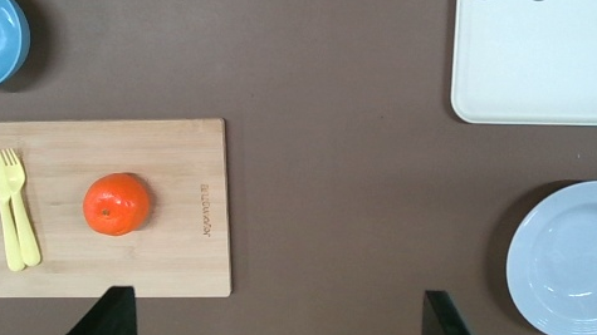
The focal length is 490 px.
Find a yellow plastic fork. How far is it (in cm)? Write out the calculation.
Location: (14, 171)
Edge pixels: (9, 148), (33, 264)
Span in the image = sqrt((33 - 9)**2 + (264 - 148)**2) = 118 px
True span ~ 15.6 cm
Distance = focal length * true span / span in the image = 490 * 15.6 / 118 = 64.8 cm
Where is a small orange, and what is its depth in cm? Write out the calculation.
Location: (118, 197)
Edge pixels: (116, 173), (116, 235)
Span in the image = 235 - 173 = 62 px
True span ~ 7.4 cm
Distance = focal length * true span / span in the image = 490 * 7.4 / 62 = 58.5 cm
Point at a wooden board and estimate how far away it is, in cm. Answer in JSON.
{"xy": [176, 256], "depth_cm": 64.1}
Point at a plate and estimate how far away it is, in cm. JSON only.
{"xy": [592, 254], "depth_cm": 64.5}
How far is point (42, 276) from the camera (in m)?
0.646
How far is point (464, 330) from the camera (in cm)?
12.5
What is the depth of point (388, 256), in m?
0.653
